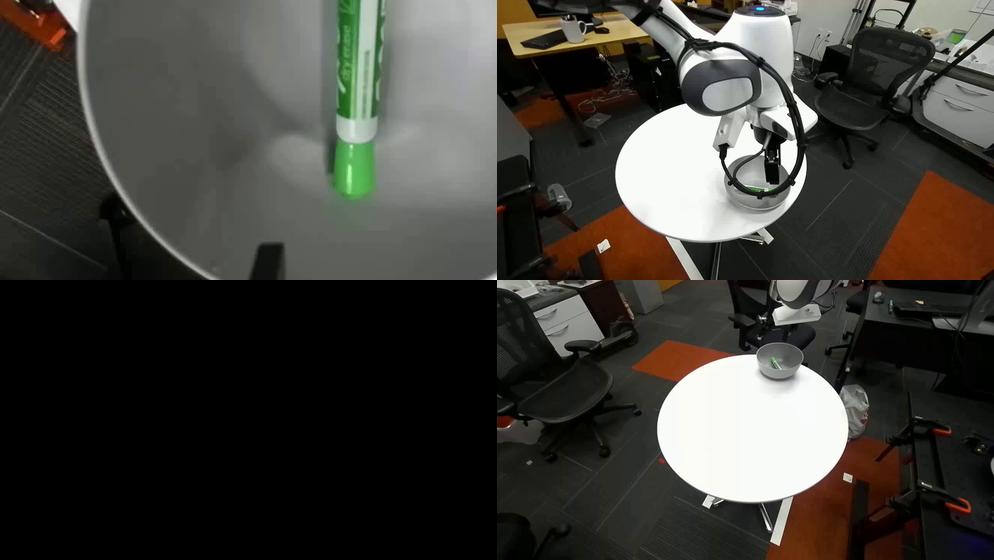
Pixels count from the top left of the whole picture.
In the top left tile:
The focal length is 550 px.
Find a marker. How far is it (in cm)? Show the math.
Location: (362, 56)
Edges: (337, 63), (381, 64)
Apparent span = sqrt((381 - 337)^2 + (64 - 63)^2) = 44 px
True span: about 1.7 cm
Depth = focal length * true span / apparent span = 550 * 1.7 / 44 = 21.2 cm
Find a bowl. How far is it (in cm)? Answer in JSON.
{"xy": [182, 118], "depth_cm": 20.5}
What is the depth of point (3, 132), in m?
1.049
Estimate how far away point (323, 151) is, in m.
0.247
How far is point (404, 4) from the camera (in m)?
0.215
